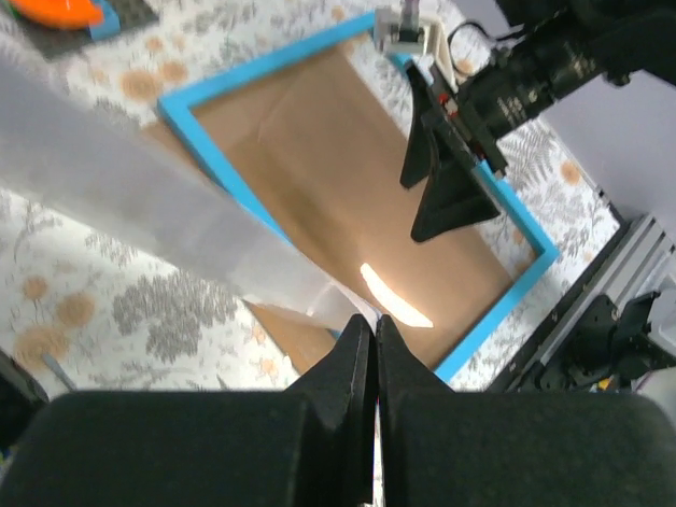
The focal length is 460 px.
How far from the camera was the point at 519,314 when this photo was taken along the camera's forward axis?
0.61 metres

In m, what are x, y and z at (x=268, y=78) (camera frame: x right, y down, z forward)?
(-0.083, -0.214, 0.577)

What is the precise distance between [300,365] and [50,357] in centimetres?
22.5

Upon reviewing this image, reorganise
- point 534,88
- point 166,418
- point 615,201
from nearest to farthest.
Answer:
point 166,418
point 534,88
point 615,201

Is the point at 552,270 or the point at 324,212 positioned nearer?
the point at 324,212

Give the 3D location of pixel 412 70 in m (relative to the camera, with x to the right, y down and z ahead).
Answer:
(0.067, -0.161, 0.403)

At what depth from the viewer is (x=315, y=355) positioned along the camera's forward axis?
1.638 ft

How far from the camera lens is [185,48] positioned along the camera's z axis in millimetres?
558

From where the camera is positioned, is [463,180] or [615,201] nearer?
[463,180]

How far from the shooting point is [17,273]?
17.29 inches

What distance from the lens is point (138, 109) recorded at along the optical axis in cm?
51.9

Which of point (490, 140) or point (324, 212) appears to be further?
point (324, 212)

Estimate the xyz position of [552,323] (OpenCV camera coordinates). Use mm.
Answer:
(304, 99, 625)

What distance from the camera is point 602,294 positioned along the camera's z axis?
66.3cm

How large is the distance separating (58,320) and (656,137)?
0.83 metres

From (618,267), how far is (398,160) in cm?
40.2

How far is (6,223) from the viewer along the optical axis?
44.9cm

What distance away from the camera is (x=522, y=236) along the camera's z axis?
0.64 m

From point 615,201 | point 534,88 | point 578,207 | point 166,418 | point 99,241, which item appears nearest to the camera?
point 166,418

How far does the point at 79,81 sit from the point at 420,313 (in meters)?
0.45

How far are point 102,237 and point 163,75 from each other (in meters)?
0.20

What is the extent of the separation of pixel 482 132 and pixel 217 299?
0.31 metres

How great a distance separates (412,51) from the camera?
1.097ft
